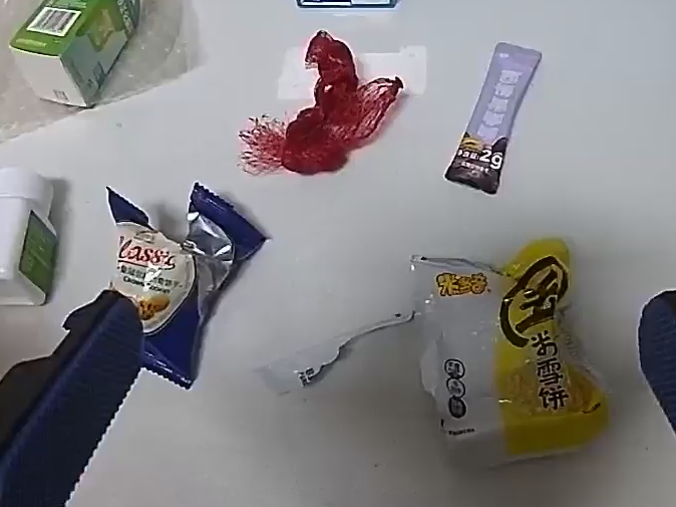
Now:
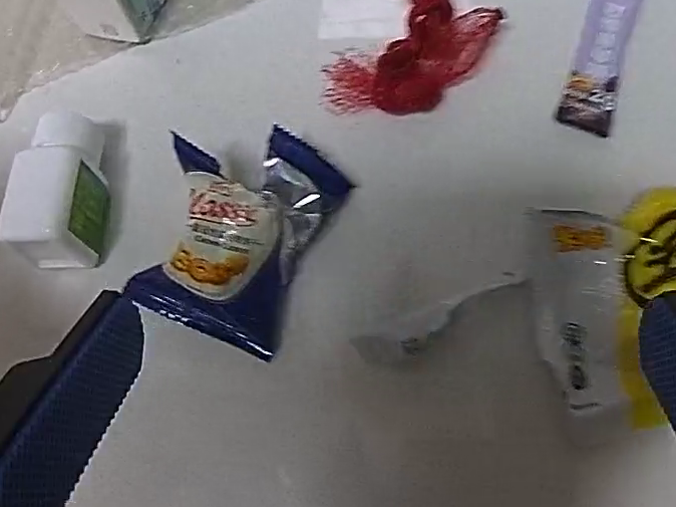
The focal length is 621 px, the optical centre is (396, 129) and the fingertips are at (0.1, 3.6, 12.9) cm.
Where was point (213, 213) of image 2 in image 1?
[138, 257]
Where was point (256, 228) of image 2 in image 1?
[175, 271]
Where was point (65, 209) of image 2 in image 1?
[17, 253]
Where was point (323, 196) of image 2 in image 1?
[236, 246]
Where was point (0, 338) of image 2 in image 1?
out of view
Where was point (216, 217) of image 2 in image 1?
[140, 261]
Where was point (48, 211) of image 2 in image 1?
[3, 254]
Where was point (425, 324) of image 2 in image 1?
[320, 358]
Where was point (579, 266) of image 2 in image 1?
[460, 308]
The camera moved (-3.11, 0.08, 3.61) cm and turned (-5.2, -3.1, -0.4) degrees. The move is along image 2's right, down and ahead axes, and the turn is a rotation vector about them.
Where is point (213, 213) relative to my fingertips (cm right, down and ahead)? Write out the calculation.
In image 1: (138, 257)
Lens distortion: too large to triangulate
Depth ≈ 22.7 cm
Right of the camera ≈ -7.0 cm
Down from the camera ≈ 3.2 cm
From the fingertips = (right, down, depth) − fingertips = (-7.0, 3.2, 22.7) − (0.1, 3.6, 12.9) = (-7.1, -0.4, 9.8) cm
If I closed now, would that point be between the fingertips? no
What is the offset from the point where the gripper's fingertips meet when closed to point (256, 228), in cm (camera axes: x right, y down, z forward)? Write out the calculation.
In image 1: (175, 271)
Lens distortion: too large to triangulate
Depth ≈ 23.1 cm
Right of the camera ≈ -5.4 cm
Down from the camera ≈ 3.8 cm
From the fingertips = (right, down, depth) − fingertips = (-5.4, 3.8, 23.1) − (0.1, 3.6, 12.9) = (-5.5, 0.2, 10.2) cm
If I closed now, would that point be between the fingertips? no
